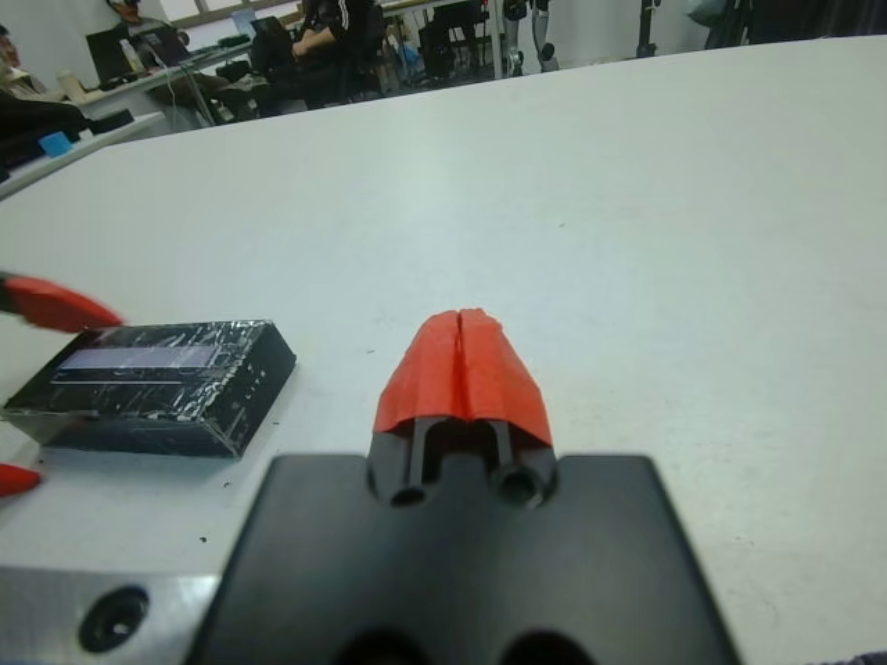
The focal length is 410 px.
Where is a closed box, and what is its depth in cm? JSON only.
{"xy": [157, 385], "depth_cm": 15.8}
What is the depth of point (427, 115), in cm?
47.7
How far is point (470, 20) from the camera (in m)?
2.51
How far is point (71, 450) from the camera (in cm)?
17.4
